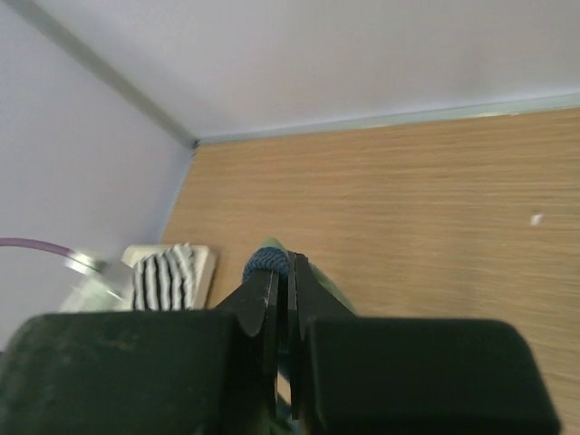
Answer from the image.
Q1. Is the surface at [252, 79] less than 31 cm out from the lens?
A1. no

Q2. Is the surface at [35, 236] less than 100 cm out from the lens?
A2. yes

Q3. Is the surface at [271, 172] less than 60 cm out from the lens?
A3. no

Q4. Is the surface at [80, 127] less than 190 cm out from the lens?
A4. yes

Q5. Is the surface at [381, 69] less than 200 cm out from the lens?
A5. yes

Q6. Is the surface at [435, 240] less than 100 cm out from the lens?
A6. yes

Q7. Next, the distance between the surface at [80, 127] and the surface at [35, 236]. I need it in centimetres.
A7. 25.8 cm

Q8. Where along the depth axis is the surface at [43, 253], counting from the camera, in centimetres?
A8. 74.4 cm

